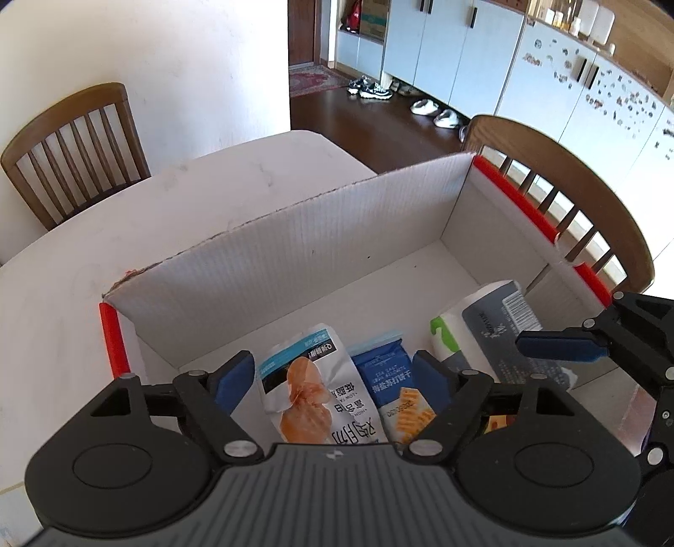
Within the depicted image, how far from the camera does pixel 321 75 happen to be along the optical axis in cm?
227.8

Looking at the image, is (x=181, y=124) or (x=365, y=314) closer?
(x=365, y=314)

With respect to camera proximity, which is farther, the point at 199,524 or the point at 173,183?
the point at 173,183

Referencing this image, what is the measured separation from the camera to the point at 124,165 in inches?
30.72

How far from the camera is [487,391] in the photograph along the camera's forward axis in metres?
0.083

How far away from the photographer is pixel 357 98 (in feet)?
6.684

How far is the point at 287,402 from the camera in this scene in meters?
0.166

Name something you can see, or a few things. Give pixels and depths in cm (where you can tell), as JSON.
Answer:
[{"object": "white cardboard box", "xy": [295, 261], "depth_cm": 20.8}, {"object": "white snack pouch", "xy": [310, 391], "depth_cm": 17.2}, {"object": "white table", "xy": [63, 316]}, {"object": "blue cracker pack", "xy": [396, 391], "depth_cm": 20.7}]

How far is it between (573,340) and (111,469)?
0.635 feet

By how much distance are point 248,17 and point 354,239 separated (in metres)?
0.952

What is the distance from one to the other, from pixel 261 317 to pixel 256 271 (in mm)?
54

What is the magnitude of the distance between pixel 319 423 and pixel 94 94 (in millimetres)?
958

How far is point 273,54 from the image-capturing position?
2.782ft

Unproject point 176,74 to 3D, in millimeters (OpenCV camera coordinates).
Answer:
(-480, -629, 715)

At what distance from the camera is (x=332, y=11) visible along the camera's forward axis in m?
1.897

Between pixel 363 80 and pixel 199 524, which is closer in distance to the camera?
pixel 199 524

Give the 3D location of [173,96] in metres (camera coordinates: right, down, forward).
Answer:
(-0.503, -0.579, 0.764)

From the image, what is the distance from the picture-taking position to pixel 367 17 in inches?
68.89
